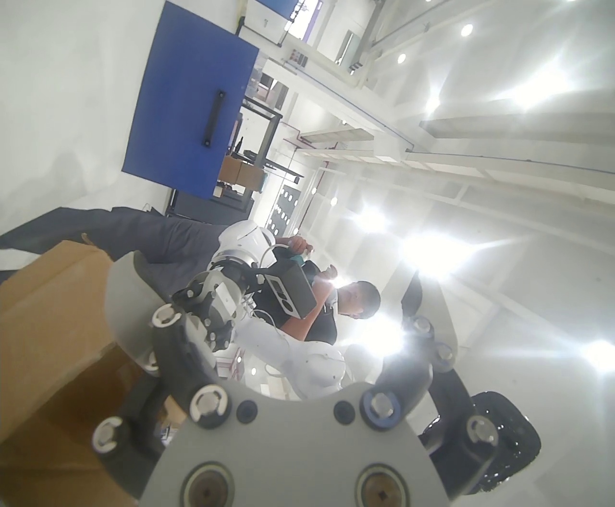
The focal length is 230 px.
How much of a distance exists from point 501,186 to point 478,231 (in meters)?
0.971

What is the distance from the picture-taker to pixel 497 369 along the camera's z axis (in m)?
3.508

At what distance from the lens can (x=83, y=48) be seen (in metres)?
0.237

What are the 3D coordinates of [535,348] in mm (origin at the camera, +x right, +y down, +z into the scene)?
(3572, 1433, 3202)

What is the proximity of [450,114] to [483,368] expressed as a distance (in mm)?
4924

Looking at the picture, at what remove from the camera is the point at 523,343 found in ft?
10.939

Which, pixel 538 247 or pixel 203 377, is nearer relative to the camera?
pixel 203 377

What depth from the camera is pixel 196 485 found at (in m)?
0.046

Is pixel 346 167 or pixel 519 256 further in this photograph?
pixel 346 167

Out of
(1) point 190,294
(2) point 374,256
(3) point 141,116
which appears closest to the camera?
(1) point 190,294

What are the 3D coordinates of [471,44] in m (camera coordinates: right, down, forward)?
(3.239, -3.914, 3.901)

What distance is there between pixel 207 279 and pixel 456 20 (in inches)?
258.72

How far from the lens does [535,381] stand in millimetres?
3079

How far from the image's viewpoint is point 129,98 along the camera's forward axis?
0.399 metres

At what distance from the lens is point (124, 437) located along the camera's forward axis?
0.062 metres

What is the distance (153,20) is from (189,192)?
1.196 feet

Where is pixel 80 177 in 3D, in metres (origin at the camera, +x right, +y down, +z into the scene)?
(-0.330, -0.115, 0.328)

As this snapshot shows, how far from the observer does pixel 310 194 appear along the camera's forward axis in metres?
8.411

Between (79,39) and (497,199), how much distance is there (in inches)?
228.28

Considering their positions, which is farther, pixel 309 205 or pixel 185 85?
pixel 309 205

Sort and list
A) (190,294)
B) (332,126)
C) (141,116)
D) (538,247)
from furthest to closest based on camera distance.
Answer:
(332,126) > (538,247) > (141,116) > (190,294)

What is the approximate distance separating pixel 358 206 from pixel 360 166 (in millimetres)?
1312

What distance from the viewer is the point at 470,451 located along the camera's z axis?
6.0 centimetres
